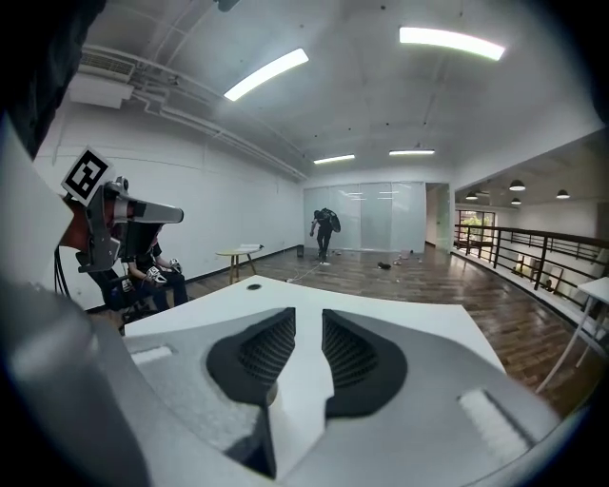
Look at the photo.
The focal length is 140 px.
Looking through the camera, the spot at pixel (244, 204) is about 9.6 feet away.
Seen from the camera, the spot at pixel (441, 254) lies at a depth of 10.6 feet.
Seen from the camera, the spot at pixel (363, 238) lies at a depth of 13.9 feet.
Measured from the camera, the spot at pixel (212, 272) is 7.8 feet away.
Comparing how far the spot at pixel (275, 278) and the spot at pixel (408, 172) are from the camera, the nearer is the spot at pixel (275, 278).
From where the picture was taken, the spot at pixel (363, 113) is about 7.9 feet away.
